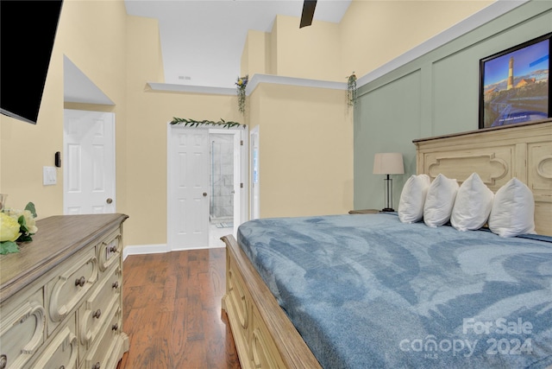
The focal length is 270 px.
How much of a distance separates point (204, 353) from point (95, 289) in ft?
3.08

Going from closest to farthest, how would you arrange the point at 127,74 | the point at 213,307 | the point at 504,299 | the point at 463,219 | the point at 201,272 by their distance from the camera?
the point at 504,299 < the point at 463,219 < the point at 213,307 < the point at 201,272 < the point at 127,74

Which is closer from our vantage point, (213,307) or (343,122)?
(213,307)

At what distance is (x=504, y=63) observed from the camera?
7.51 ft

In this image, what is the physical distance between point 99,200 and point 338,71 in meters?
4.31

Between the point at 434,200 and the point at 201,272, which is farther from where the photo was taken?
the point at 201,272

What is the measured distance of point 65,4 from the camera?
6.77 feet

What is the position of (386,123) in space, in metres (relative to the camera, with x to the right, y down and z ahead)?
(1.48, -0.82, 3.66)

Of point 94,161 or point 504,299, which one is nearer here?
point 504,299

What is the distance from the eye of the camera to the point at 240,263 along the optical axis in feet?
5.80

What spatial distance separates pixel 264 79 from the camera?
406 centimetres

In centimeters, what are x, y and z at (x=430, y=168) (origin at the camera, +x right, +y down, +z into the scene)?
(160, -17, 283)

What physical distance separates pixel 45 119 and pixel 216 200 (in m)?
5.85

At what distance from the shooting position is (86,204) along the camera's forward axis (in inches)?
145

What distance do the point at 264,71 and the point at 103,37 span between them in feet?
8.54

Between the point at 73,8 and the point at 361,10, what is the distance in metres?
3.79

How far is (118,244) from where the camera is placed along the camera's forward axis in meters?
1.84

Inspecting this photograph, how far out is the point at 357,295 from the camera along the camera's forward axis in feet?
2.93

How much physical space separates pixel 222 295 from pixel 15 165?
2027 mm

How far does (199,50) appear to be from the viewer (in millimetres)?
5738

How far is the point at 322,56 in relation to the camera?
15.7 feet

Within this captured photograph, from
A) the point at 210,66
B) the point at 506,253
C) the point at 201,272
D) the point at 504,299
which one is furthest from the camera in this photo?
the point at 210,66

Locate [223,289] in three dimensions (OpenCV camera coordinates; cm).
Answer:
(-57, 113, 298)
